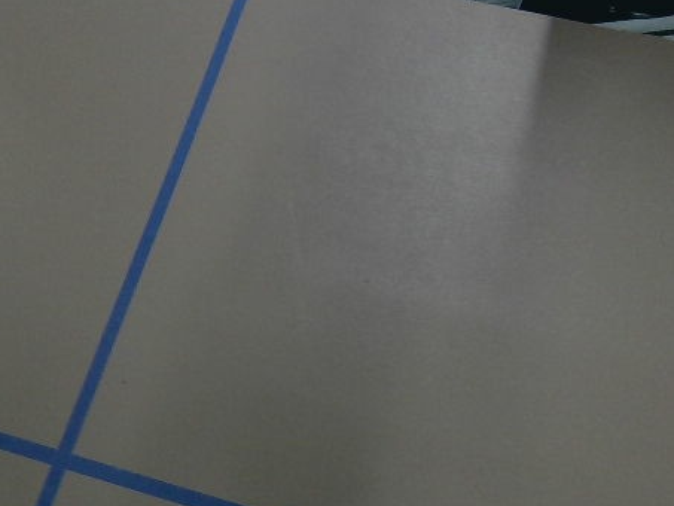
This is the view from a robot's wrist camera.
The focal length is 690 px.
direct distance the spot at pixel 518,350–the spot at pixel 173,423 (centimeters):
22.8
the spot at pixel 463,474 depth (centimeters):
42.9
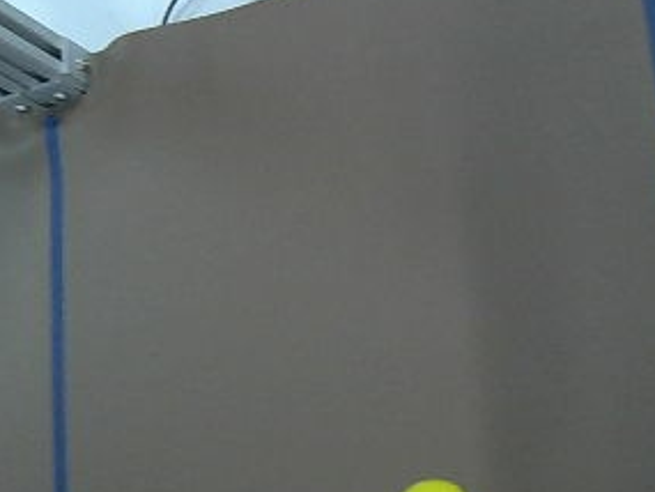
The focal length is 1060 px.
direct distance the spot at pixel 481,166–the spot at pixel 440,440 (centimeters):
15.0
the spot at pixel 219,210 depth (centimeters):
65.2
